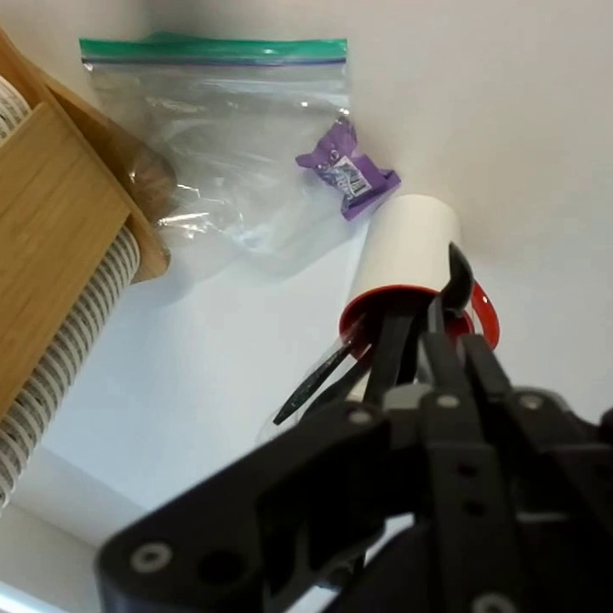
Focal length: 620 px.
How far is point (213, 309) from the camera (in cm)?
57.6
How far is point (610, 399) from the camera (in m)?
0.581
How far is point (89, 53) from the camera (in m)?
0.410
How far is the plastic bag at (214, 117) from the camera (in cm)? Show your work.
Real size ≈ 14.3 cm
Edge pixels: (214, 39), (215, 233)
Size in the image = √((215 − 214)² + (233 − 39)²) = 194 px
Distance from the camera = focal length × real size ÷ size in the image = 620 × 14.3 ÷ 194 = 45.7 cm
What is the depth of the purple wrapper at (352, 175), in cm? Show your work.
Real size ≈ 6.2 cm
Edge pixels: (320, 139), (378, 204)
Size in the image = √((378 − 320)² + (204 − 139)²) = 87 px
Distance from the camera = focal length × real size ÷ size in the image = 620 × 6.2 ÷ 87 = 44.2 cm
